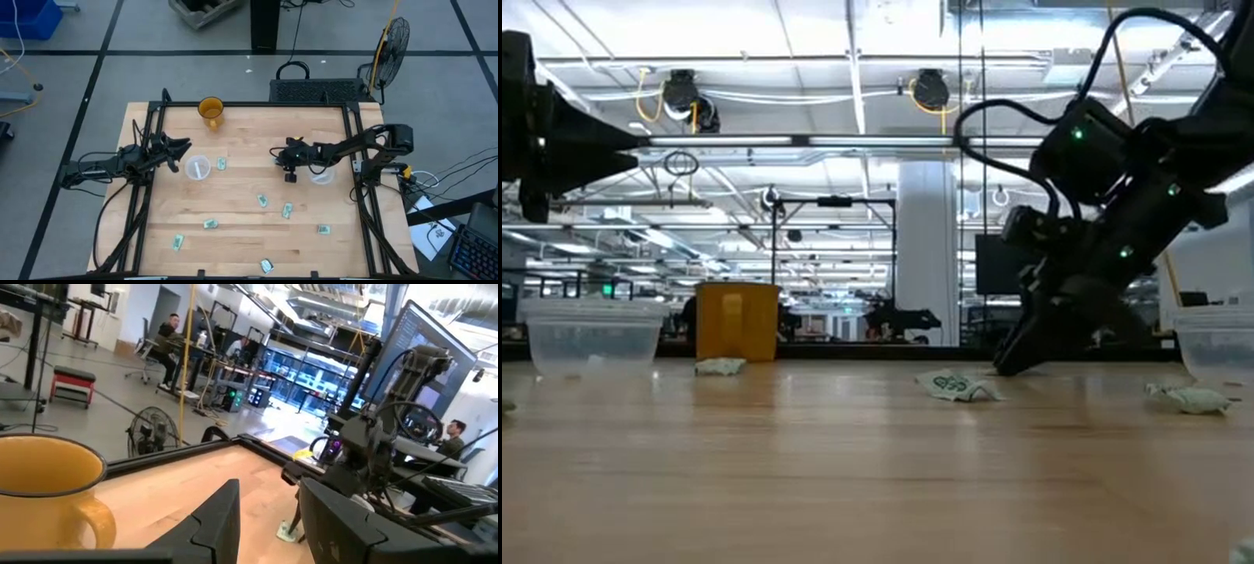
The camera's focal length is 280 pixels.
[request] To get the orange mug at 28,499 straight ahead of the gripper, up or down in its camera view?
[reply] Down
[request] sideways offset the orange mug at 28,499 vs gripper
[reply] Left by 175 mm
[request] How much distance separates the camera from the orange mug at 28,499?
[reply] 208 mm
